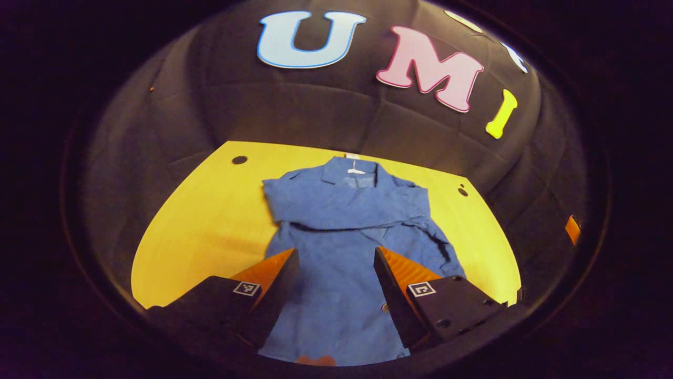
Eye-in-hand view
Prompt: need distance the blue collared garment at [342, 247] to the yellow counter at [211, 210]
Response: approx. 31 cm

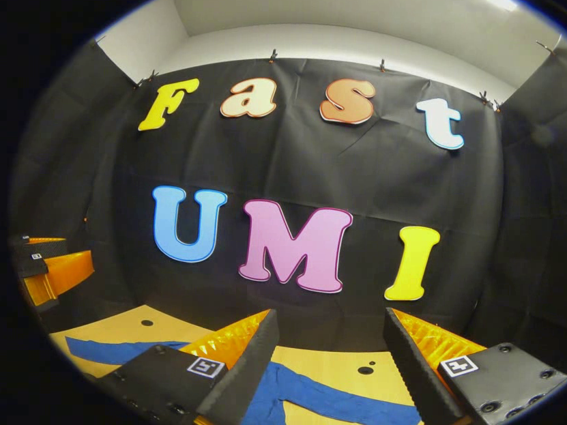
Prompt: need distance point [404, 288] to the table at [330, 363]
Response: approx. 42 cm

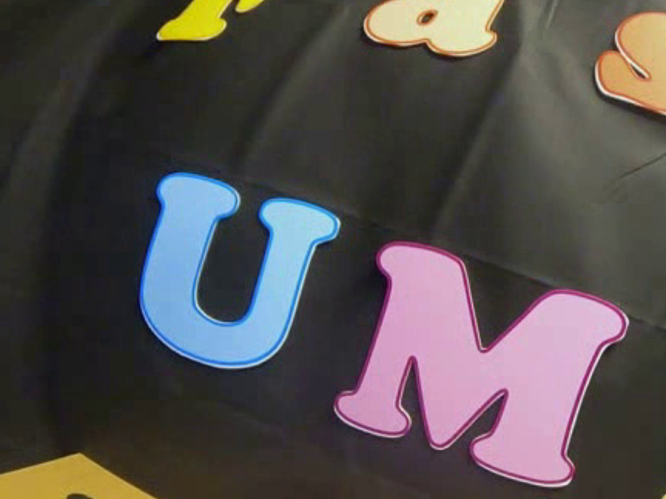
Prompt: need distance point [162, 379] to point [444, 230]
Response: approx. 56 cm

